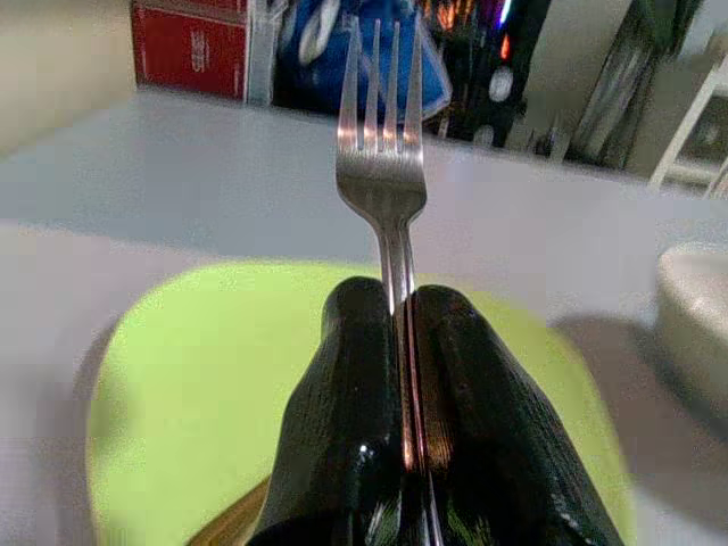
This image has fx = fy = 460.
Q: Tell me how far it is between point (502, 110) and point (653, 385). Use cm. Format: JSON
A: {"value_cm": 83.9}
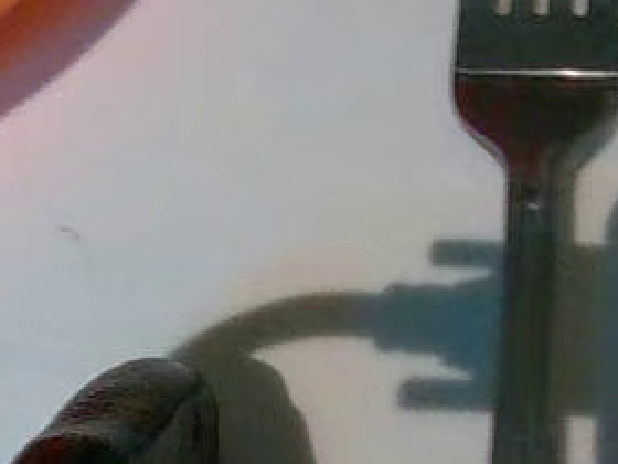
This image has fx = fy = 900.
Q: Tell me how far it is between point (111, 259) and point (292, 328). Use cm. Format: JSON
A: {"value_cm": 2.9}
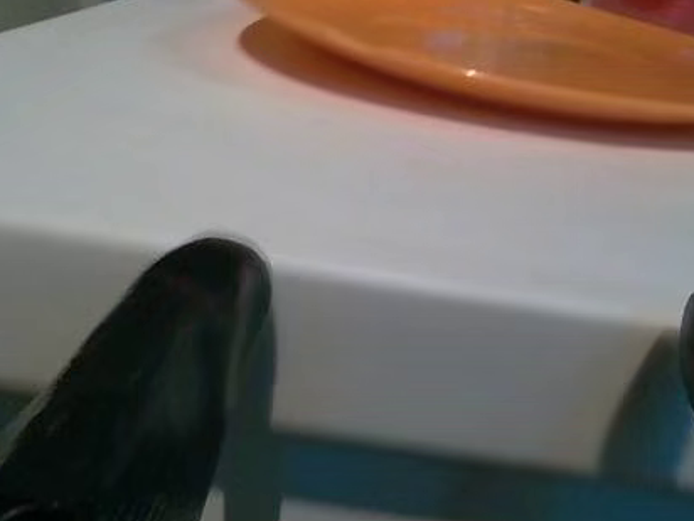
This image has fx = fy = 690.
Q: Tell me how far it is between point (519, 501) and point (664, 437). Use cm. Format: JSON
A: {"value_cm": 4.6}
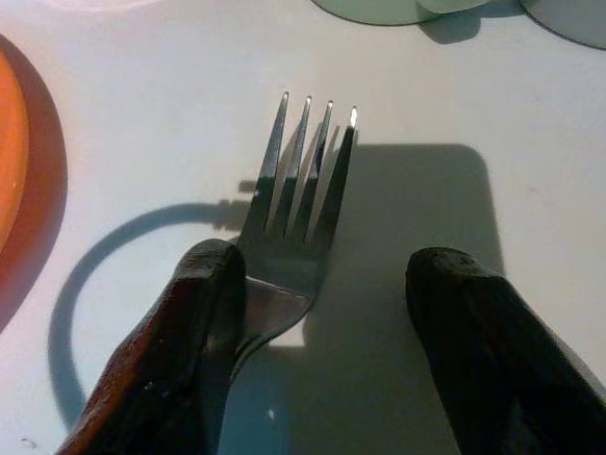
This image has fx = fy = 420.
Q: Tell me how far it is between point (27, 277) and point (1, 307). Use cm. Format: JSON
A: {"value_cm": 1.0}
